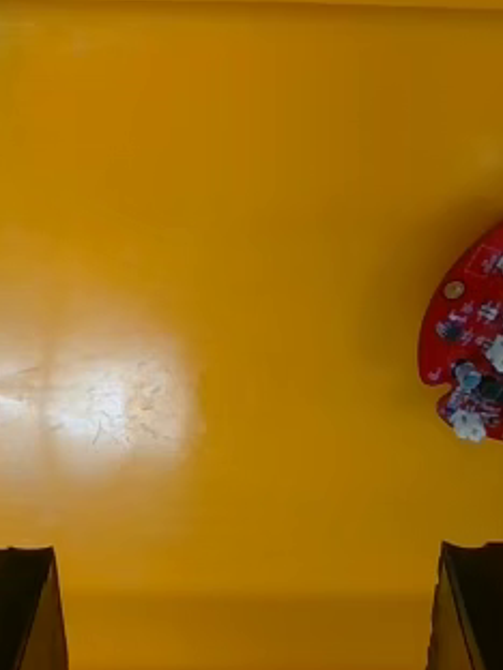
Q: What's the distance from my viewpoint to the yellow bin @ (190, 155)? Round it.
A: 24 cm
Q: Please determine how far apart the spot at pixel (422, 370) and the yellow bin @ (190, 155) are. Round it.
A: 10 cm
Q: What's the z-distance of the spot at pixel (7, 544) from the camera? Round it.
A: 32 cm
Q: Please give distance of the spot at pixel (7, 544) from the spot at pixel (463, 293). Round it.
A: 19 cm
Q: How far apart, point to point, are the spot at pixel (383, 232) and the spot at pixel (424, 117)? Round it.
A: 4 cm
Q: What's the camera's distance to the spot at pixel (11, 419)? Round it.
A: 29 cm
